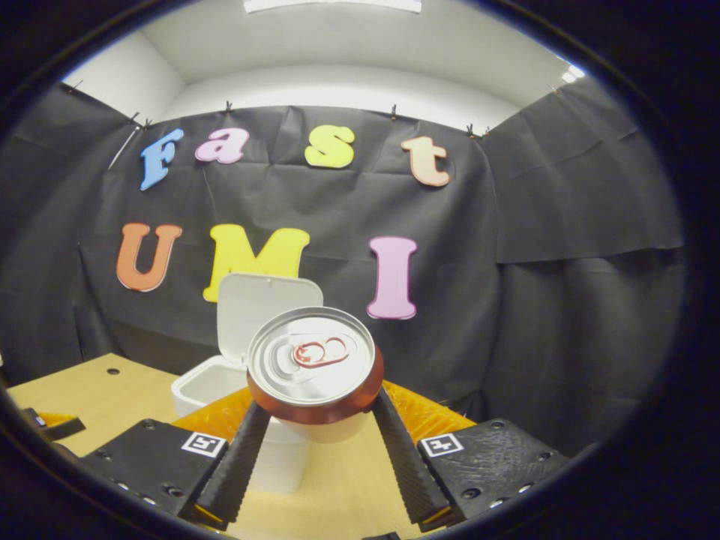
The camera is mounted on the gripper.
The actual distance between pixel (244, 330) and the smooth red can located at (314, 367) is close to 36.3 cm.
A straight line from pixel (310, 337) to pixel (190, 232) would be 85.2 cm long.
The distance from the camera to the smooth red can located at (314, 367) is 9.5 cm.
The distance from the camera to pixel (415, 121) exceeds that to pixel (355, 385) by 80.1 cm.
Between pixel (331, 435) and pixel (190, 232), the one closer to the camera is pixel (331, 435).
